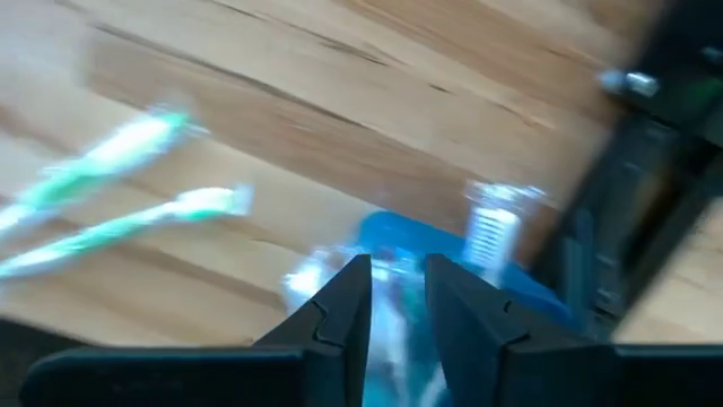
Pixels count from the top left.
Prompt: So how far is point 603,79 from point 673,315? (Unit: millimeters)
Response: about 188 mm

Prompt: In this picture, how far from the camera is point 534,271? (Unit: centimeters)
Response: about 25 cm

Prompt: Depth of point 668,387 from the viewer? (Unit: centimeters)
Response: about 4 cm

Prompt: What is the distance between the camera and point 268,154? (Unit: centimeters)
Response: about 23 cm

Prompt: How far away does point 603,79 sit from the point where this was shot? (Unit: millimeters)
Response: about 217 mm

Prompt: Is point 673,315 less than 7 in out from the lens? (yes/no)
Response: no

